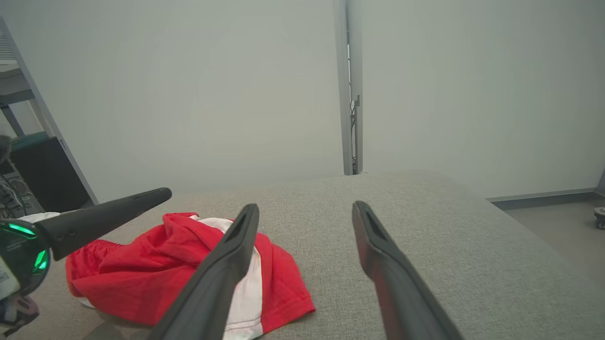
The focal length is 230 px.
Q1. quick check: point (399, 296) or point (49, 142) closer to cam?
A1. point (399, 296)

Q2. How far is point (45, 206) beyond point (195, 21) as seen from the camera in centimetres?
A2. about 62.6 cm

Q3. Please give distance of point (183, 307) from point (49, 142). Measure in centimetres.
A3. about 198.0 cm

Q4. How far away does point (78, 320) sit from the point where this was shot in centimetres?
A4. about 24.7 cm

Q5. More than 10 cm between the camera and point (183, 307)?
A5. no

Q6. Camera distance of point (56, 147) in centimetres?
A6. about 137.6 cm

